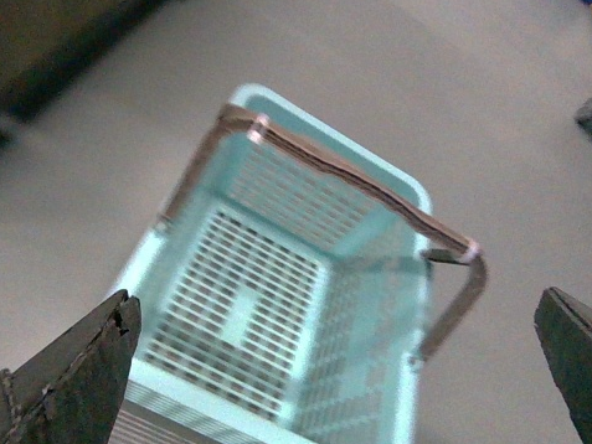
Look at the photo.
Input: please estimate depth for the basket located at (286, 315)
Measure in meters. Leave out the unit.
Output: 0.696
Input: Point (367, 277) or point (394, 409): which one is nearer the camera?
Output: point (394, 409)
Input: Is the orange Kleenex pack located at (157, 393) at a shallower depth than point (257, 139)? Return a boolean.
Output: Not found.
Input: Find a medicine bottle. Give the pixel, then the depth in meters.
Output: Not visible.
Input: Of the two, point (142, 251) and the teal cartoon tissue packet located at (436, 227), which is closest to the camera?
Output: Can't see any teal cartoon tissue packet.
